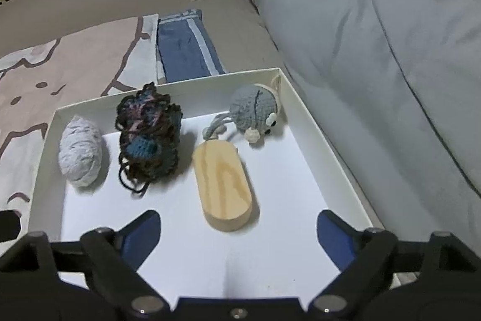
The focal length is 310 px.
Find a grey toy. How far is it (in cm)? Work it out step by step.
Pixel: (254, 103)
Endpoints: (230, 106), (262, 133)
Size in the image = sqrt((262 - 230)^2 + (133 - 106)^2) = 42 px
Physical size ≈ 4.4 cm
Depth = focal length * physical size / size in the image = 310 * 4.4 / 42 = 32.5 cm
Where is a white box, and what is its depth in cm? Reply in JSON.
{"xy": [275, 256], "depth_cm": 24.7}
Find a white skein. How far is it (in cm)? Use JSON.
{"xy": [80, 145], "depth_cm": 28.5}
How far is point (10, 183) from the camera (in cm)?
30.9
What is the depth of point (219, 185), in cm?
26.9
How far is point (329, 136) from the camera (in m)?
0.342
